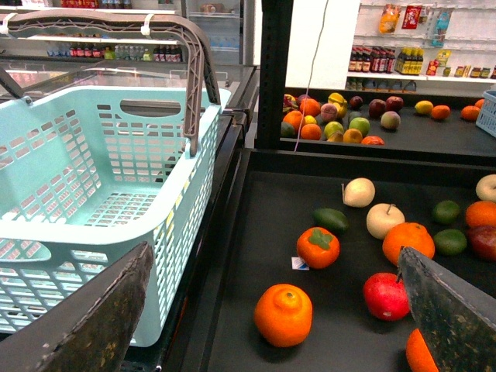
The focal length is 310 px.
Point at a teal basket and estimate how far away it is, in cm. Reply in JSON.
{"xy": [486, 120], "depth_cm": 136.9}
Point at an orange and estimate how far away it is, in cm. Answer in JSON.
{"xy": [283, 310], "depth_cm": 45.6}
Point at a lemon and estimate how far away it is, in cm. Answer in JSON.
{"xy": [424, 108], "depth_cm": 152.4}
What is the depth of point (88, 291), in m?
0.073
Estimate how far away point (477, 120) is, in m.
1.436
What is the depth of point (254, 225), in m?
0.742
